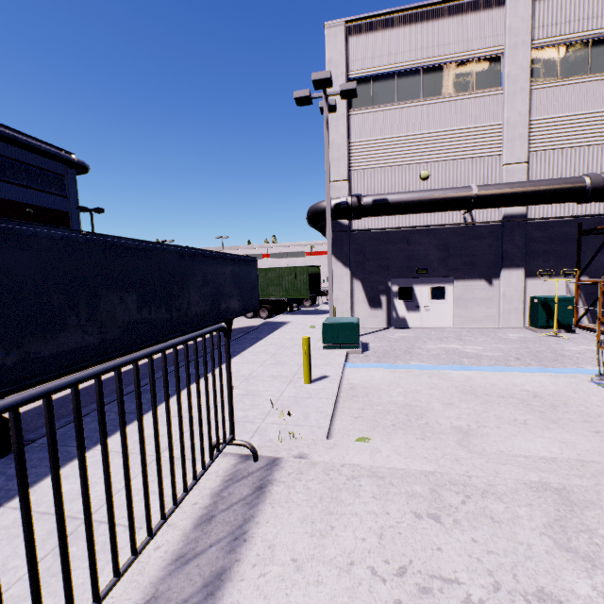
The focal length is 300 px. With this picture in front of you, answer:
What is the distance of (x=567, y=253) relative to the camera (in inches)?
543

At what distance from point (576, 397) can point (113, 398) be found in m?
10.3

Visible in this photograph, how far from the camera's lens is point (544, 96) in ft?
44.1

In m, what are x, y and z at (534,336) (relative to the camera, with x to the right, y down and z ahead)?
(9.71, 1.44, 12.60)

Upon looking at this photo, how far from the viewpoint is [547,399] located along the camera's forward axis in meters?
6.44

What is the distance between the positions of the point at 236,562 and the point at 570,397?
798 cm

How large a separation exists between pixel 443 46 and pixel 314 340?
14828 millimetres

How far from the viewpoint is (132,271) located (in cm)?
756

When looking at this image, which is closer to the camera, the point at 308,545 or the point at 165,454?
the point at 308,545

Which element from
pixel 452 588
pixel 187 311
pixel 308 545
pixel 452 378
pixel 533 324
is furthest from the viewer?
pixel 533 324

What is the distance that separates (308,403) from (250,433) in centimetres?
156

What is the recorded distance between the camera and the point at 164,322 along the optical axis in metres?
8.73

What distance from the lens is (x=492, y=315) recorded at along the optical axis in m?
14.7

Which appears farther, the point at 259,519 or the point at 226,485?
the point at 226,485

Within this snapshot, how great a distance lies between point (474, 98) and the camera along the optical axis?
551 inches

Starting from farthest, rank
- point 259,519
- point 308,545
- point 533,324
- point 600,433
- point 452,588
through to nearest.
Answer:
point 533,324 > point 600,433 > point 259,519 > point 308,545 > point 452,588

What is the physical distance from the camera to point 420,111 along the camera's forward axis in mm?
14492

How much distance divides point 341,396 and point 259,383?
7.05 ft

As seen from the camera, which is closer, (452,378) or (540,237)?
(452,378)

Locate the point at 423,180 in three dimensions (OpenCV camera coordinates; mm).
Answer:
(5904, -5904, 14703)

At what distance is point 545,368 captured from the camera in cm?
843

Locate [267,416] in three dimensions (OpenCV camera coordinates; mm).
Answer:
(-672, 2238, 5895)

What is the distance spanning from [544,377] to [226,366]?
29.3 ft
